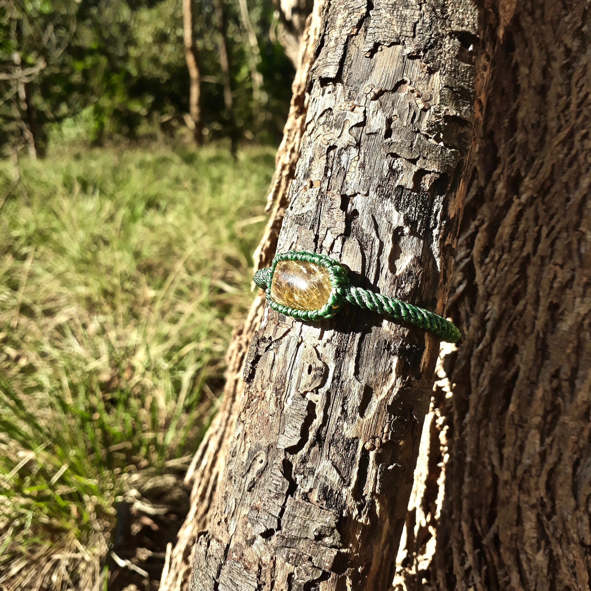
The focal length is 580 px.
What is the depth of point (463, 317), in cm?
25.9
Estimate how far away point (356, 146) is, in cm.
19.2
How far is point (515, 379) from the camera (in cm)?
24.8
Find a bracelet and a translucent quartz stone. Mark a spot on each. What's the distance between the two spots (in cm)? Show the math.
Bracelet: at (334, 288), depth ~ 18.0 cm
Translucent quartz stone: at (301, 285), depth ~ 18.6 cm
Offset in the image plane ~ 1.0 cm
Depth offset = 18.6 - 18.0 = 0.6 cm
Straight-line distance = sqrt(offset in the image plane**2 + depth offset**2) = sqrt(1.0**2 + 0.6**2) = 1.2 cm
